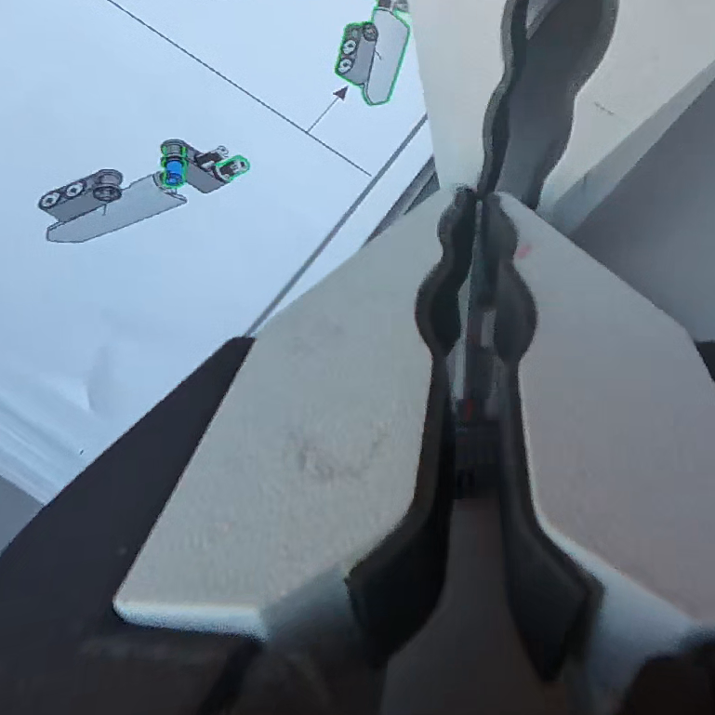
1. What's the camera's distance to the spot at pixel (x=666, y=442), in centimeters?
7.8 centimeters.
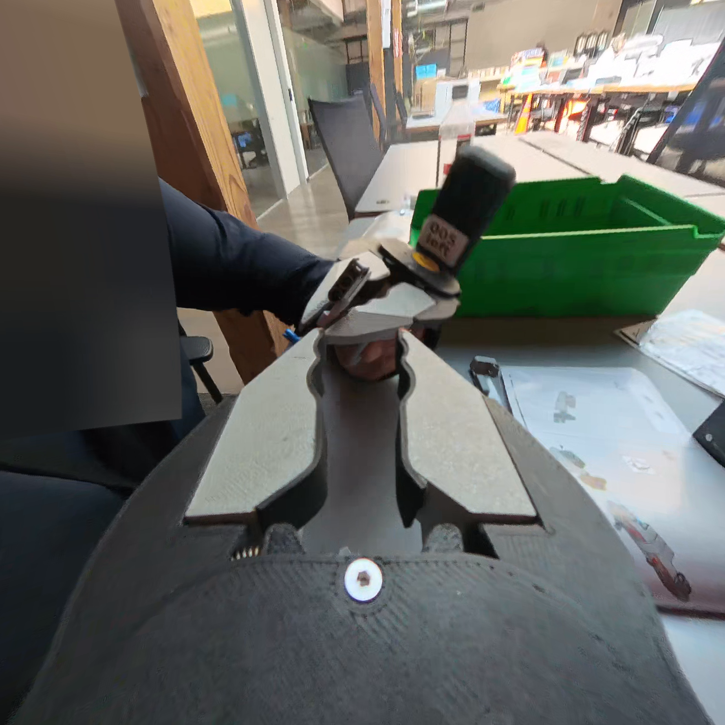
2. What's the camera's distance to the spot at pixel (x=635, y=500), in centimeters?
19.0 centimeters.
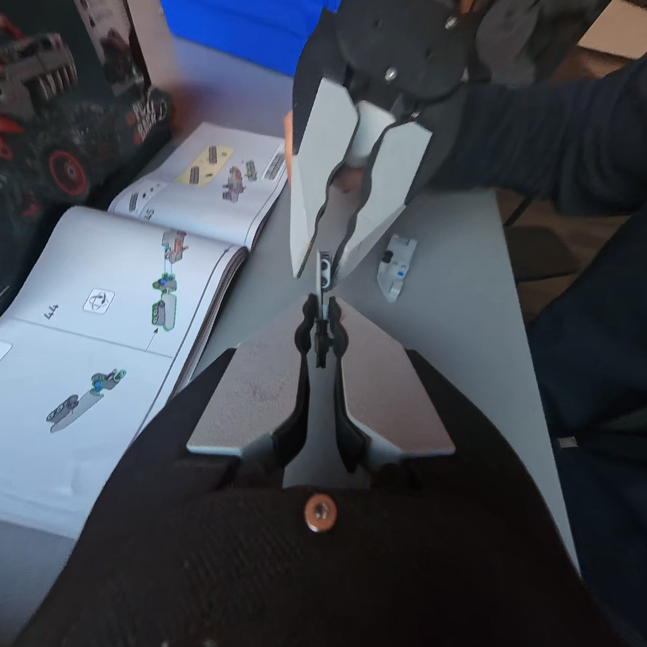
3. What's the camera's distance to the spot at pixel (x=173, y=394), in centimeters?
16.0 centimeters.
